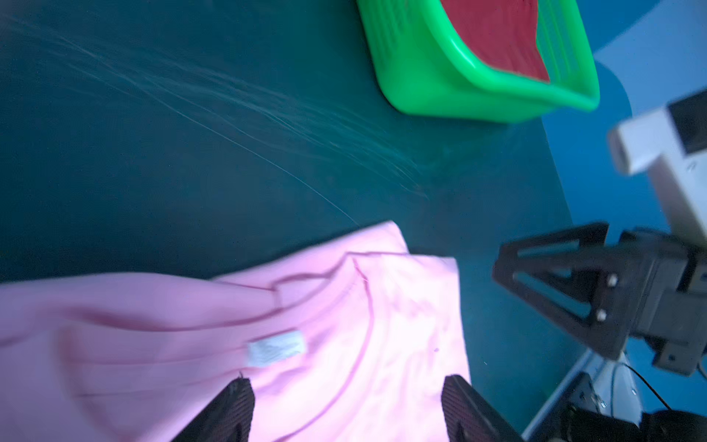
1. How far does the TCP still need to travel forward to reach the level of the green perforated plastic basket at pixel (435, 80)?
Something like 17.8 centimetres.
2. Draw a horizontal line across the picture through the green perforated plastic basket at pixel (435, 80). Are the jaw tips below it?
Yes.
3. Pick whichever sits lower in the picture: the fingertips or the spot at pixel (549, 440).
The spot at pixel (549, 440) is lower in the picture.
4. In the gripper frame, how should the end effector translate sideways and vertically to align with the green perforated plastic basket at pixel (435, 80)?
Move the gripper 7.3 centimetres right and 10.1 centimetres up.
